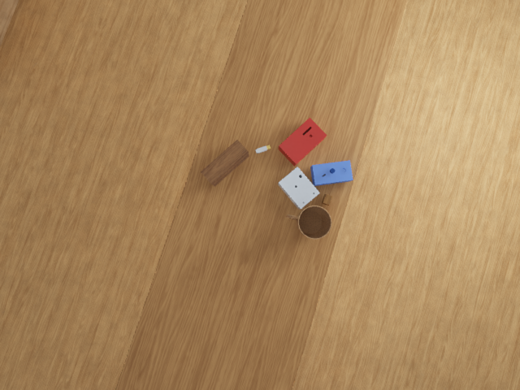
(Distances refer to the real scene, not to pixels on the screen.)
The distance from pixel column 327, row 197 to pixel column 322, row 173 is 79 mm.
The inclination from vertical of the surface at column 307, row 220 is 90 degrees.
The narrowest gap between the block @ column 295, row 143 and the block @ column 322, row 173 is 37 mm.
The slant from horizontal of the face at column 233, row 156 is 1 degree.
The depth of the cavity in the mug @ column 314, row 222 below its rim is 93 mm.
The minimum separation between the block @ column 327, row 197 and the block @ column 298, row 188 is 22 mm.
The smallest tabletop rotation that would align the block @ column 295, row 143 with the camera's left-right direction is 43 degrees.
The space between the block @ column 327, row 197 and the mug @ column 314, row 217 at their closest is 27 mm.
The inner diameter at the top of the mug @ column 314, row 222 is 92 mm.
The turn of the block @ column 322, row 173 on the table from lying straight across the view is 7 degrees.
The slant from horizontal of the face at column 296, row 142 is 0 degrees.
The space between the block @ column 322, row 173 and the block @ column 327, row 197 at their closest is 31 mm.
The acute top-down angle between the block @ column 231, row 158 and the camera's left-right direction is 42 degrees.
